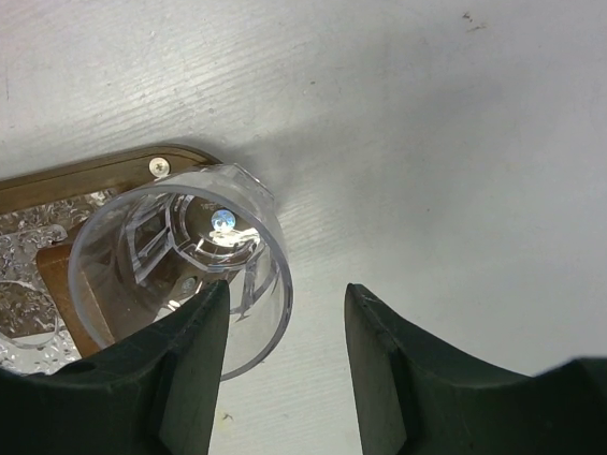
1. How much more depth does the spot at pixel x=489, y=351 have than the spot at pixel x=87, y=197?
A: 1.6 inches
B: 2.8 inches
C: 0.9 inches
B
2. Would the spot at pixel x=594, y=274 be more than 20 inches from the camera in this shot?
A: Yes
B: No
B
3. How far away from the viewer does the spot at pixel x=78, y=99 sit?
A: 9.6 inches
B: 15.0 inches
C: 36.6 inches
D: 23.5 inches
A
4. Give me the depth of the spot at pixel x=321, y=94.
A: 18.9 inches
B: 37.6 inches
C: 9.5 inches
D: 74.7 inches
C
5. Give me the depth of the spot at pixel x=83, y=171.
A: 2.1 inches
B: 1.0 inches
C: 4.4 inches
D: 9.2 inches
D
